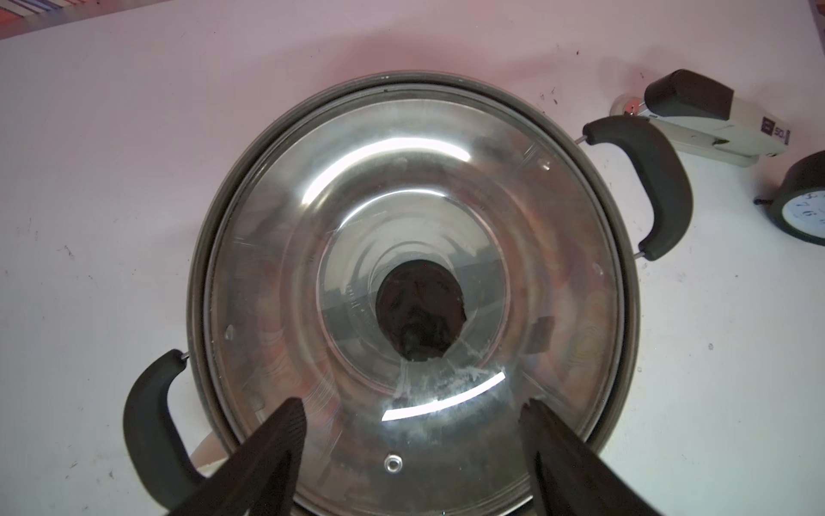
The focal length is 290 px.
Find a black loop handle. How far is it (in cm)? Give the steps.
Position in the image: (625, 131)
Edges: (616, 115), (677, 242)
Size in the image = √((677 − 616)² + (242 − 115)²) = 141 px
True size ≈ 8.3 cm
Distance from the camera = focal length × true size ÷ size in the image = 290 × 8.3 ÷ 141 = 17.1 cm
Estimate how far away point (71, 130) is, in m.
0.28
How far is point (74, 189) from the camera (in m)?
0.28
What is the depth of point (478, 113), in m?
0.18
